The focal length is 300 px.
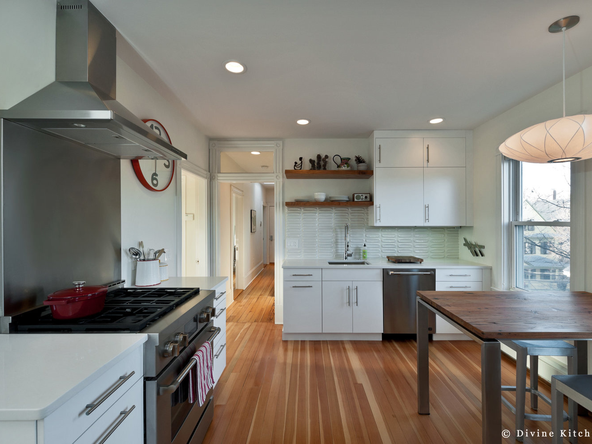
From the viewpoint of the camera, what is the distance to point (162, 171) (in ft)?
8.48

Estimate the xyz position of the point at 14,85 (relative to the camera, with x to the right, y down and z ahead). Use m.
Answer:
(-1.21, -0.59, 1.36)

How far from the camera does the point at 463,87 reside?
240cm

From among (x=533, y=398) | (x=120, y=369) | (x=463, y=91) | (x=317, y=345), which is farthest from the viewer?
(x=317, y=345)

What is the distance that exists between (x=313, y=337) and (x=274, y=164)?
87.8 inches

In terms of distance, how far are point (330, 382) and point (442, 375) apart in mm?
1003

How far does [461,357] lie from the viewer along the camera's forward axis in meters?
2.92

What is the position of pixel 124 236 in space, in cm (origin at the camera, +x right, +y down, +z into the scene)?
(-117, 10, 210)

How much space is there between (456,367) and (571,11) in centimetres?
274

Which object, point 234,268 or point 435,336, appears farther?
point 234,268

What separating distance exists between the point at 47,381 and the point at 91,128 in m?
1.08

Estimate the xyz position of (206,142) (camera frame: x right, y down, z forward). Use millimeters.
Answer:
(-1149, -1030, 3936)

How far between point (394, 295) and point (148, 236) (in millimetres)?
2547

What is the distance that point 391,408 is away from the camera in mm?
2127

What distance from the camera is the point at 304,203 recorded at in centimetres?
376

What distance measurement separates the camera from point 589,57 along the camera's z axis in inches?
75.3

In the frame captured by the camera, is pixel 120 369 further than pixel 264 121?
No

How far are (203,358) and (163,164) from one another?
1689 mm

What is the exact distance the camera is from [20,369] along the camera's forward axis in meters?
0.94

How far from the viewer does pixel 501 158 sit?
2.95m

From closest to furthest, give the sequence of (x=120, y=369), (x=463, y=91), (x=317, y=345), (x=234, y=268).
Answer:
(x=120, y=369), (x=463, y=91), (x=317, y=345), (x=234, y=268)

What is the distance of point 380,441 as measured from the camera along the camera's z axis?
180 centimetres
